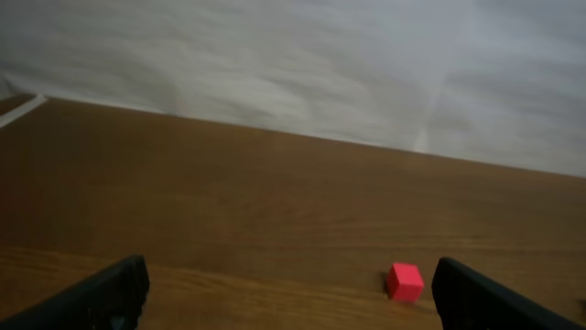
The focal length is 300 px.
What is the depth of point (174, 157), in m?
0.501
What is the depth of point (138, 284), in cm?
9.4
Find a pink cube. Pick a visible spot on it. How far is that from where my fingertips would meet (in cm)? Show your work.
Where the fingertips would meet: pixel (287, 275), depth ~ 9.6 cm
Pink cube: pixel (404, 279), depth ~ 30.1 cm
Ahead = object depth - fingertip depth = 30.1 - 9.6 = 20.5 cm
Right of the fingertips ~ 12.0 cm
Down from the fingertips ~ 8.0 cm
Total distance = sqrt(ahead**2 + right**2 + down**2) = sqrt(20.5**2 + 12.0**2 + 8.0**2) = 25.1 cm
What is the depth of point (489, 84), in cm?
57.6
